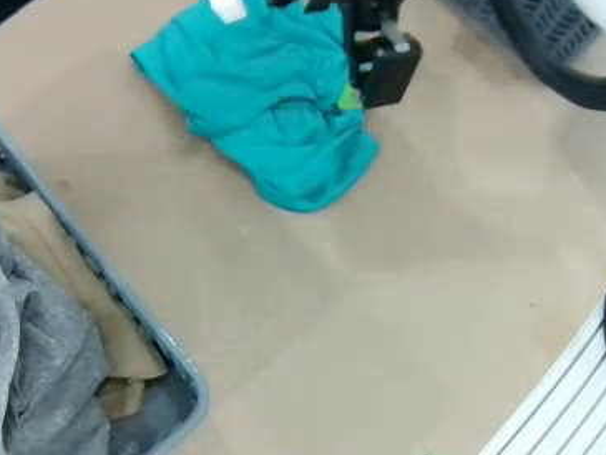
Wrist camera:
The spot at [60, 50] — depth?
525 mm
What is the true 3D distance from the spot at [289, 334] to the spot at [103, 181]?
203 mm
camera to the spot at [103, 181] distance pls
493 mm
Am I right that the spot at [251, 259] is closer to the camera than the spot at [447, 40], or not?
yes
Can you tell how far the spot at [141, 386] is from the camera?
417 mm
Distance of the spot at [503, 281] relative to the spot at [251, 259]?
222 mm
